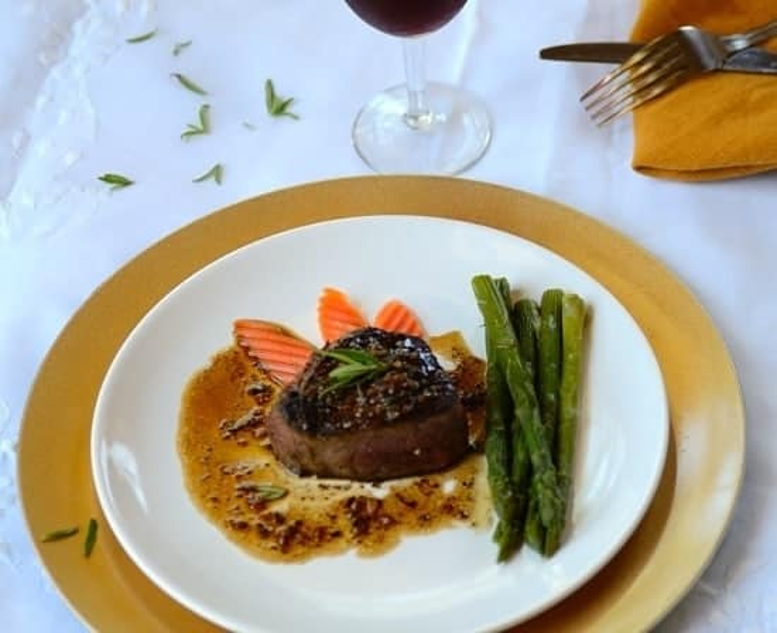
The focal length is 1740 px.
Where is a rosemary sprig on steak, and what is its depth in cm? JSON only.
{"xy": [352, 368], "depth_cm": 76.3}
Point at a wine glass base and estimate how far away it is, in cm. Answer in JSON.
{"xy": [424, 134], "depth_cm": 96.3}
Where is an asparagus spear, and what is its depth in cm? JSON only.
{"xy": [499, 445], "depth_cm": 75.3}
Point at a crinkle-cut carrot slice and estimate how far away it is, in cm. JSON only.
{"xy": [273, 348], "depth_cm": 81.8}
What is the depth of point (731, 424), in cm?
75.2
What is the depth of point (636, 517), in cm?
70.8
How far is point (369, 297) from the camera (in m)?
0.841
